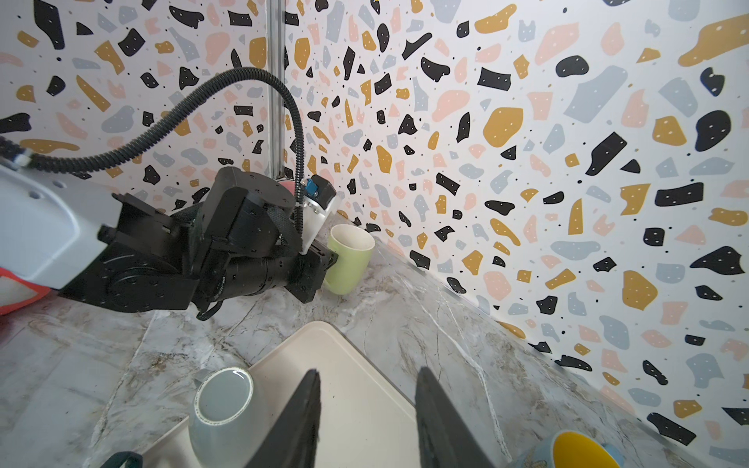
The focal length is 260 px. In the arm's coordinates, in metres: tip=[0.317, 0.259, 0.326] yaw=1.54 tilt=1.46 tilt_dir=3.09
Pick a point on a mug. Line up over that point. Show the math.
Mug: at (230, 415)
Going straight down, the gripper lands: below the image
Error right in the image ≈ -0.097 m
Error up in the image ≈ 0.069 m
Image right, in the arm's axes = (cos(yaw), sin(yaw)) = (cos(1.54), sin(1.54)) = (0.031, 1.000)
Image up, in the arm's axes = (-sin(yaw), cos(yaw)) = (-1.000, 0.031)
Move = error right × image right + error up × image up = -0.097 × (0.031, 1.000) + 0.069 × (-1.000, 0.031) = (-0.072, -0.095) m
Goal = tip + move = (0.317, 0.259) + (-0.072, -0.095) = (0.245, 0.164) m
Length of the move = √((-0.072)² + (-0.095)²) = 0.119 m
Lined up to begin with (within 0.02 m)? 0.119 ≥ 0.02, so no
